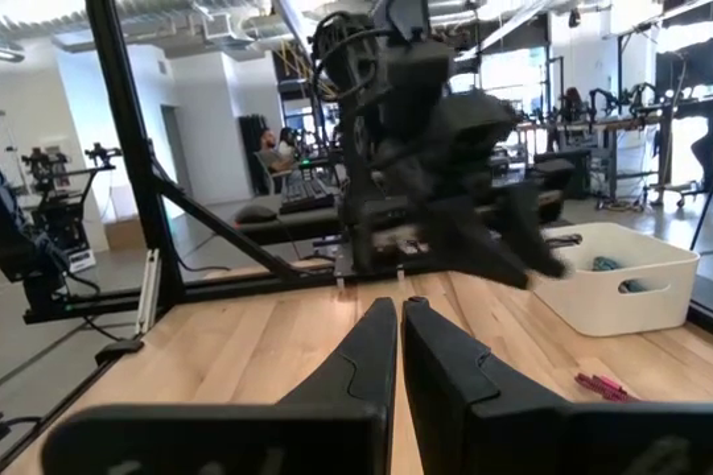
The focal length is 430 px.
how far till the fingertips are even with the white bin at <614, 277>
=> 32.1 cm
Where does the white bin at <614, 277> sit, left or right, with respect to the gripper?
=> Right
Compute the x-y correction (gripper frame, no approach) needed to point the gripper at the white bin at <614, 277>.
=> 26.3 cm right / 14.5 cm down
